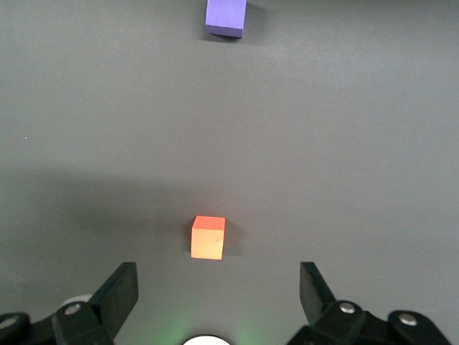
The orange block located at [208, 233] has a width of 6.2 centimeters.
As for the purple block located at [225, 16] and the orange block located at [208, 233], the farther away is the orange block.
